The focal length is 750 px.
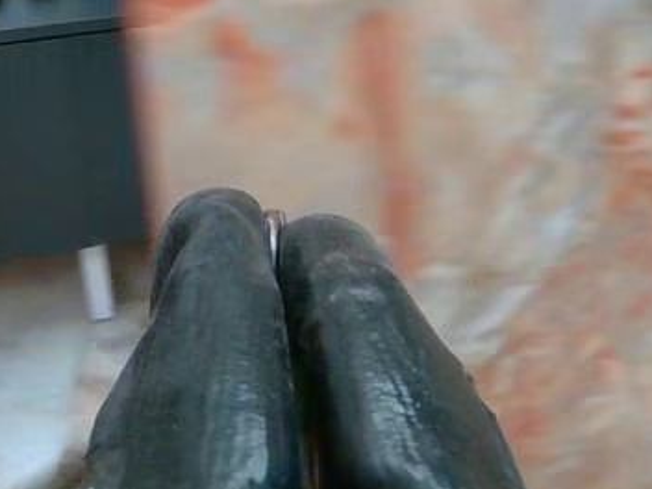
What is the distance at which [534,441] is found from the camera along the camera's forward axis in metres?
0.654

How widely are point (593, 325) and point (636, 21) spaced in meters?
0.237

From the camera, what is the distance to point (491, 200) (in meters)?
0.483

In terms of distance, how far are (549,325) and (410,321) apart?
53.0 centimetres

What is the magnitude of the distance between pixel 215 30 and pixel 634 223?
1.131 feet

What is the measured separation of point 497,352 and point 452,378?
0.518 meters

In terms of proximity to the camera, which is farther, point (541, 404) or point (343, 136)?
point (541, 404)

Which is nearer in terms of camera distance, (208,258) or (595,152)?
(208,258)

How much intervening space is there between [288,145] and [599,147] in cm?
21.6

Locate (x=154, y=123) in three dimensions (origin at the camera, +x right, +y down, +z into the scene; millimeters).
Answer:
(-84, -59, 359)

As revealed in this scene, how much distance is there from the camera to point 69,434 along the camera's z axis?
3.710ft

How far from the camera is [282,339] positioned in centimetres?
6.7

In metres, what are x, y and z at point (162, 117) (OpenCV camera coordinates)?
(-0.080, -0.062, 0.359)

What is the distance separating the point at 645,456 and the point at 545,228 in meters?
0.347

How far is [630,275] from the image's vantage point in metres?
0.584

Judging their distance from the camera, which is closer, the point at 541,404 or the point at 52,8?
the point at 541,404

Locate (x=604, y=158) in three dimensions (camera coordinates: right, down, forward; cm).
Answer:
(17.5, -5.5, 50.7)

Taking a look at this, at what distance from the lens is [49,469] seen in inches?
42.18

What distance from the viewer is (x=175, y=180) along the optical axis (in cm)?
38.0

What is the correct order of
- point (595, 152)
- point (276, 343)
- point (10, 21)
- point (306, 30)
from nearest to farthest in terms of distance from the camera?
1. point (276, 343)
2. point (306, 30)
3. point (595, 152)
4. point (10, 21)

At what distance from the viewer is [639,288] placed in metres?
0.598

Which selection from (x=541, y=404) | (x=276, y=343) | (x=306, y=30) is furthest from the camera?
(x=541, y=404)

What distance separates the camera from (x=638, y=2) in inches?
17.78
